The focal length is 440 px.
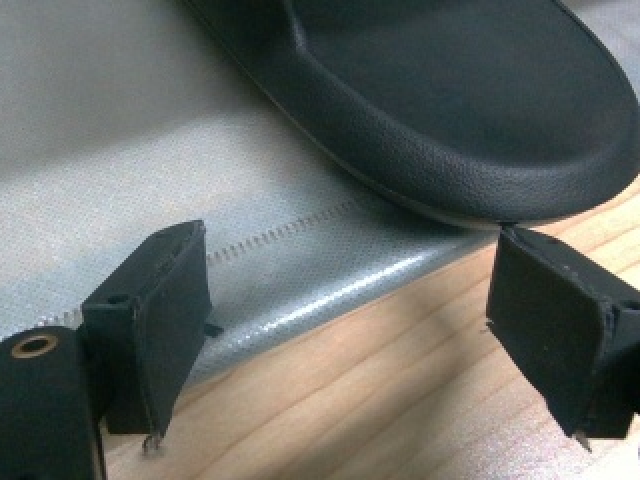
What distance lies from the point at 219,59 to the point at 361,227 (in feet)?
0.287

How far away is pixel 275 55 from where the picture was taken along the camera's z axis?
0.114 m

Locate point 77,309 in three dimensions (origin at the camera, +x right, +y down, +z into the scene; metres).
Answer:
(-0.060, 0.017, 0.105)

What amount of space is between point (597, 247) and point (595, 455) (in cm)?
5.9

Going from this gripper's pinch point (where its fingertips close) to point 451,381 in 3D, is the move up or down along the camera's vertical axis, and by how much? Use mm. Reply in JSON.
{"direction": "down", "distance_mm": 27}

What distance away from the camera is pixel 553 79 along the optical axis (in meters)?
0.113

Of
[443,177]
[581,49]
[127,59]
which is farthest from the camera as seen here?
[127,59]

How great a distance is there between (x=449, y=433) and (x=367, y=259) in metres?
0.045

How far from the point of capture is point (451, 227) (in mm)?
120

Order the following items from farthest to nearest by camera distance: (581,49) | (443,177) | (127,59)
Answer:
1. (127,59)
2. (581,49)
3. (443,177)

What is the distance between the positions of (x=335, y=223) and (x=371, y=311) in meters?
0.026

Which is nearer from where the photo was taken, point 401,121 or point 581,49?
point 401,121

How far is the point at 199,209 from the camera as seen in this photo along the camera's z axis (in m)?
0.123

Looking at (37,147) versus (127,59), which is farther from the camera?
(127,59)

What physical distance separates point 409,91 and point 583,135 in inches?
1.66

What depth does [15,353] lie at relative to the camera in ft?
0.201

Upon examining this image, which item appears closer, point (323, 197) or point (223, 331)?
point (223, 331)

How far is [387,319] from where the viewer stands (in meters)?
0.113

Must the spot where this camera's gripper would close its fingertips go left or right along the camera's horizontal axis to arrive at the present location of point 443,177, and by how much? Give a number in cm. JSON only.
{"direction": "right", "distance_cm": 2.0}

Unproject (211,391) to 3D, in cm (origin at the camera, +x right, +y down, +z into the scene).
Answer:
(-2.5, 3.5, 10.0)

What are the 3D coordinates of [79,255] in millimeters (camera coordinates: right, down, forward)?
(-64, 4, 113)

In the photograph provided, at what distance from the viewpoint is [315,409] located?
0.100 meters

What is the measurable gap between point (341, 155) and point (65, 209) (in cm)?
7.9

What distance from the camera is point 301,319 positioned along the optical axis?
10.5 centimetres

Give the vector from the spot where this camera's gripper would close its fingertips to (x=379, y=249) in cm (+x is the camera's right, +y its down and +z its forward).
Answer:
(0.9, -0.5, 0.3)

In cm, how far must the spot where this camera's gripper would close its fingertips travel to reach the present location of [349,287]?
0.6

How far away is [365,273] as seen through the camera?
11.2 centimetres
